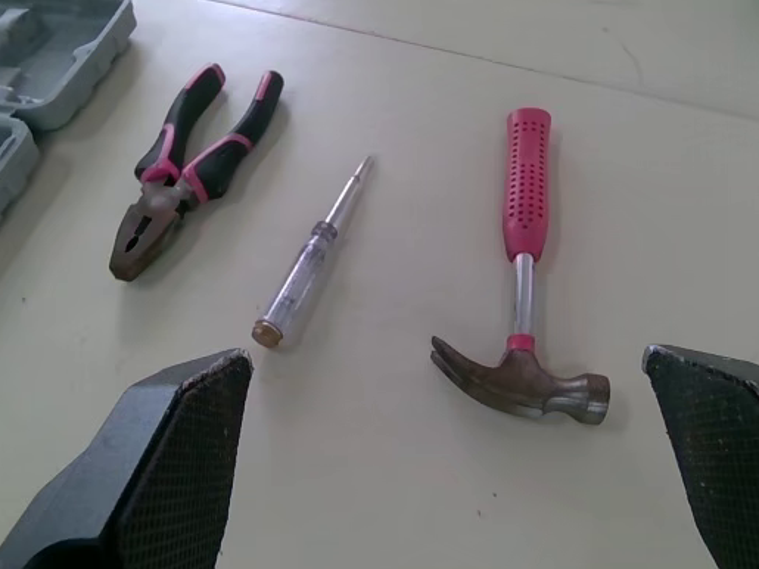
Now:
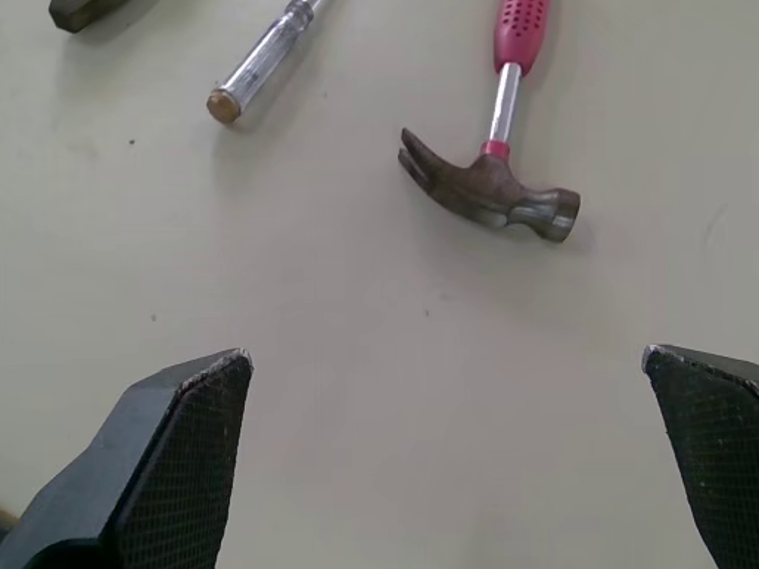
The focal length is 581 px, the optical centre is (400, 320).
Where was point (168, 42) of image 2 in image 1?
[211, 276]
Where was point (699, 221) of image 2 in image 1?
hidden
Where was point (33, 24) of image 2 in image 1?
[97, 279]
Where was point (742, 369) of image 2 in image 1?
on the gripper
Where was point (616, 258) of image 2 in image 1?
[654, 434]
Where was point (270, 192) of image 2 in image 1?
[316, 410]
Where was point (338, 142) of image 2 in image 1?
[373, 352]
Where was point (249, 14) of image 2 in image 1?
[281, 240]
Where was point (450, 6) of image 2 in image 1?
[458, 207]
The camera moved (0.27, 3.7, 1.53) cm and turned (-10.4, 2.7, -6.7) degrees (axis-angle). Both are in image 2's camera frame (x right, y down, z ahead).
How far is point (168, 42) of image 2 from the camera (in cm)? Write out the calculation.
Match in image 1: (211, 276)
Lens distortion: small
Corrected for the turn = (211, 276) rotated by (10.4, -2.7, 6.7) degrees = (186, 141)
Shift in y = 141 - 42 = 99 px
Pixels from centre = 141 - 320 = -179 px
Depth = (focal length · move down - pixels from centre · move ahead) / shift = (581 · 3.7 - (-179) · 1.53) / 99 = (2149.7 - (-273.87)) / 99 = 2423.57 / 99 = 24.5 cm
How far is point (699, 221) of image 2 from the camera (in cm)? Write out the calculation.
Match in image 1: hidden, so can't triangulate
Depth by eye ≈ 23.0 cm
